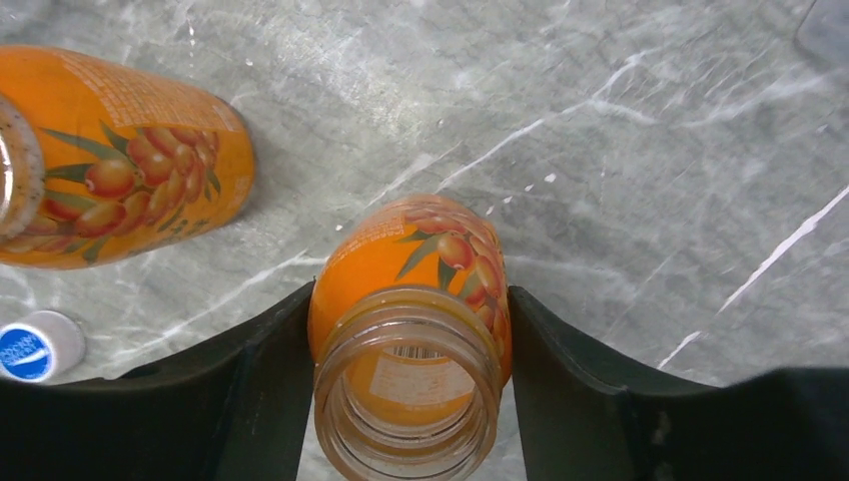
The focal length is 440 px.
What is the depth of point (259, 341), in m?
0.09
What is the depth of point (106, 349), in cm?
20.8
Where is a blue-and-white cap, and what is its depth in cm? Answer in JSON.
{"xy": [42, 341], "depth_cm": 19.2}
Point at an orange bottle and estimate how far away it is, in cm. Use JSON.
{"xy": [128, 150], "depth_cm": 11.6}
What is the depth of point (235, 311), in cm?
20.3
